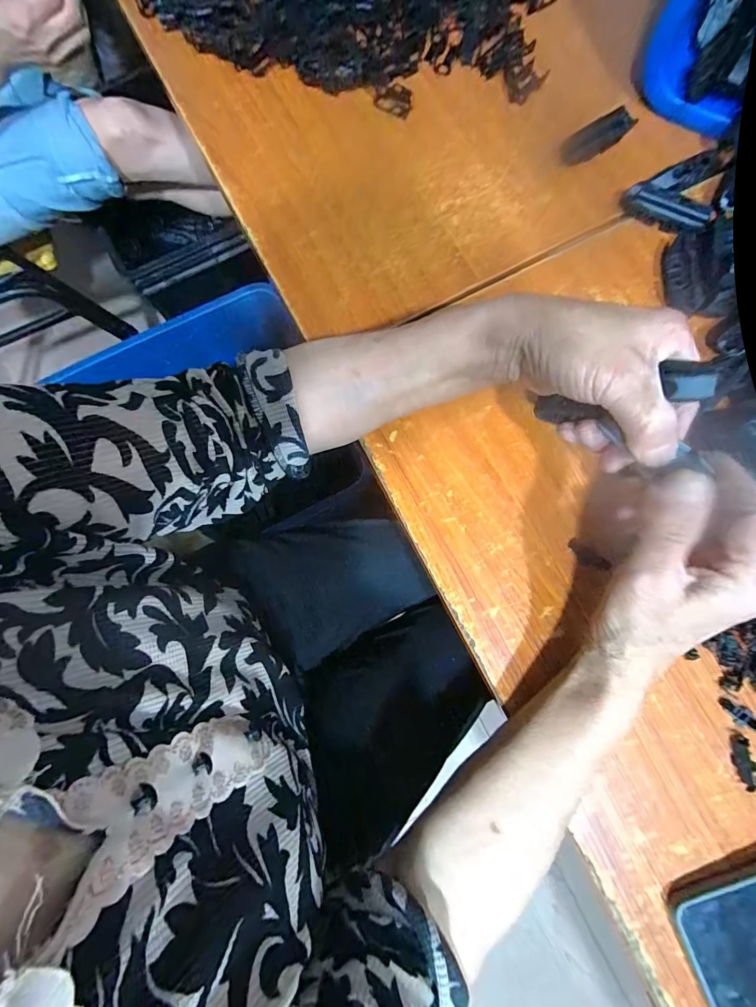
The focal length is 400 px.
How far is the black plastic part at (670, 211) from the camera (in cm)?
35.5
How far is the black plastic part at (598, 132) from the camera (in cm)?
37.2
